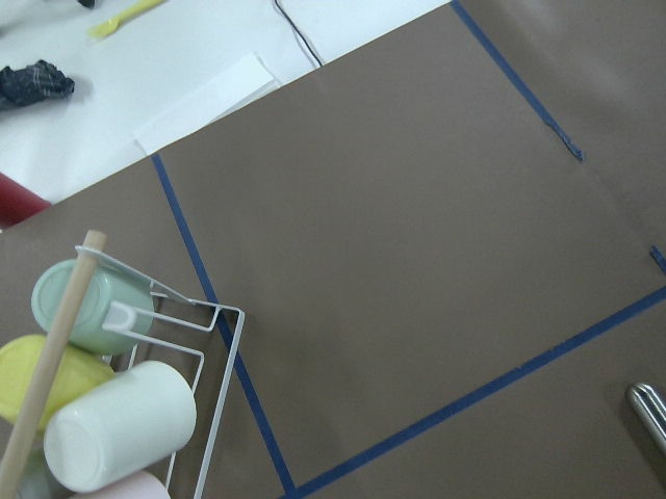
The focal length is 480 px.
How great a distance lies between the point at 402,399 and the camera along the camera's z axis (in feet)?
1.465

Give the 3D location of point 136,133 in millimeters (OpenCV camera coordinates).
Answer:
(-274, -166, 674)

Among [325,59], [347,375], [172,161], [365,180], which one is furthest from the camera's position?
[325,59]

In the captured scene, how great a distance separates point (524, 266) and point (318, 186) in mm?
227

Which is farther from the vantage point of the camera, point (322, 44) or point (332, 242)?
point (322, 44)

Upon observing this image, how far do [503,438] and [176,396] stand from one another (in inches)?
10.99

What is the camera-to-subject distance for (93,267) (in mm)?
346

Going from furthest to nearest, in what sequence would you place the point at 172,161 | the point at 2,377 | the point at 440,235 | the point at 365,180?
the point at 172,161
the point at 365,180
the point at 440,235
the point at 2,377

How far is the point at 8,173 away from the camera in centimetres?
68.7

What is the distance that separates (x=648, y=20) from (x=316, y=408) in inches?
21.90

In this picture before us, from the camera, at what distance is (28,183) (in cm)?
68.2

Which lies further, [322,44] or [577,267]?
[322,44]

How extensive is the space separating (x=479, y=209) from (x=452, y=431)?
218 mm

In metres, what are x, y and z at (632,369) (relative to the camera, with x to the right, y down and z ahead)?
(0.264, 0.104, 0.427)

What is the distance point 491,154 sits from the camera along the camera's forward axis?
51.3cm

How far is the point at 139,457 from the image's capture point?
0.334 metres

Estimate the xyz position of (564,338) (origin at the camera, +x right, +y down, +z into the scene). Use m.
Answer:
(0.212, 0.079, 0.443)

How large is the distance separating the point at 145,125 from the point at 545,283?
0.553 metres

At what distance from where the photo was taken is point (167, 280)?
0.521 m

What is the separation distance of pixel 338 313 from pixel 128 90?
0.476 m

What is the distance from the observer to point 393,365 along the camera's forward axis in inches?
18.02

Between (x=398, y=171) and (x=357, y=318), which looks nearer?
(x=357, y=318)

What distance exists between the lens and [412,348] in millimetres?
460
